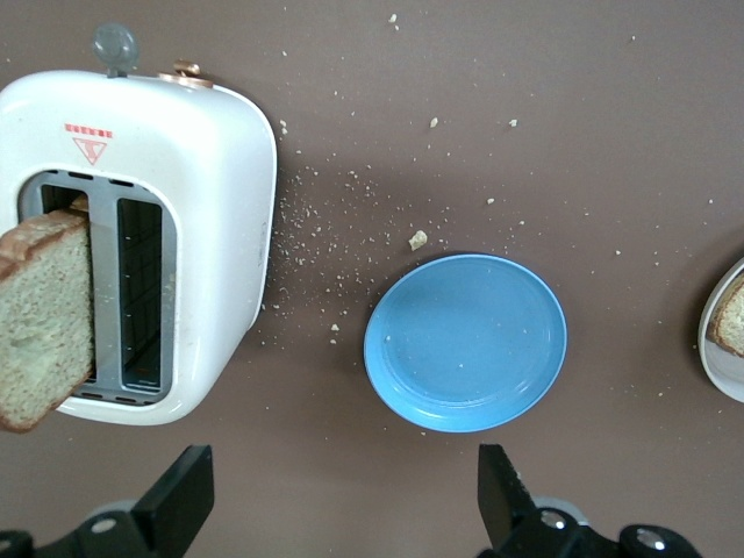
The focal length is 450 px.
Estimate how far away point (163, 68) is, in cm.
36.6
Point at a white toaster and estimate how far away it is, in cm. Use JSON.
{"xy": [174, 152], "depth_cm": 23.9}
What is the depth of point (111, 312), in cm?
27.7
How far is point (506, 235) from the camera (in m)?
0.422
